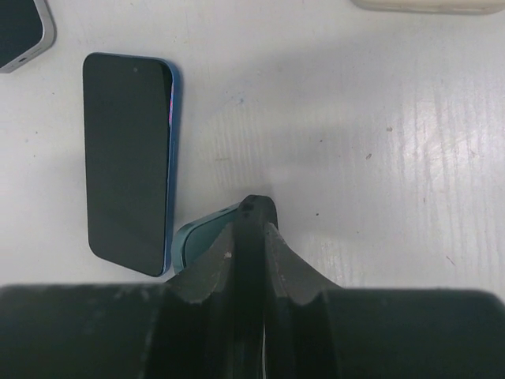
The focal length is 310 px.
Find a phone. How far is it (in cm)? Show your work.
Location: (130, 136)
Opposite edges: (128, 56), (134, 269)
Apparent size = sqrt((134 - 128)**2 + (269 - 56)**2) = 213 px
Physical size ~ 14.5 cm
Distance from the camera = focal length * physical size / apparent size = 310 * 14.5 / 213 = 21.1 cm
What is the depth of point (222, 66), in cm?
17.6
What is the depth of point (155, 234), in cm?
21.1
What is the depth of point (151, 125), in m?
0.193
